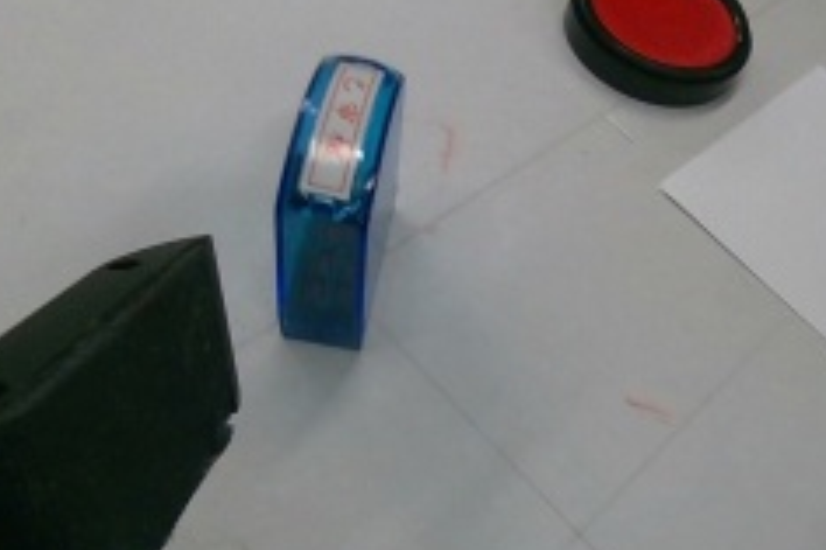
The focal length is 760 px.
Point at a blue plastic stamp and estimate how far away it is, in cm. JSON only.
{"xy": [337, 180], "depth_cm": 15.9}
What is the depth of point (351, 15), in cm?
25.5
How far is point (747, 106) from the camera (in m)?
0.277
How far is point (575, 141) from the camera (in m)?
0.250
